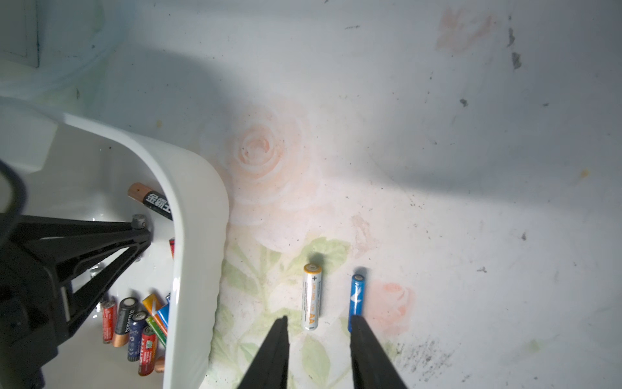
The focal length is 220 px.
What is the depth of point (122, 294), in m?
0.225
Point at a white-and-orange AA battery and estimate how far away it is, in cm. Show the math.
Pixel: (312, 280)
Endpoints: (309, 329), (313, 263)
Size in the image = sqrt((313 - 309)^2 + (329 - 263)^2) = 66 px
True size ≈ 5.0 cm
Distance from the camera = focal length * true size / size in the image = 220 * 5.0 / 66 = 16.7 cm
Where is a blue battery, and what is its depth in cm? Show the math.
Pixel: (139, 318)
Endpoints: (134, 361), (139, 311)
Size in the image = sqrt((139 - 134)^2 + (361 - 311)^2) = 50 px
True size ≈ 5.0 cm
Distance from the camera = focal length * true size / size in the image = 220 * 5.0 / 50 = 22.0 cm
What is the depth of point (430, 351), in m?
0.172
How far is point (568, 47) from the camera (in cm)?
12.4
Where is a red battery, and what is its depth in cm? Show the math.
Pixel: (109, 307)
Endpoints: (108, 301), (110, 343)
Size in the image = sqrt((110 - 108)^2 + (343 - 301)^2) = 42 px
True size ≈ 4.4 cm
Distance from the camera = focal length * true size / size in the image = 220 * 4.4 / 42 = 23.0 cm
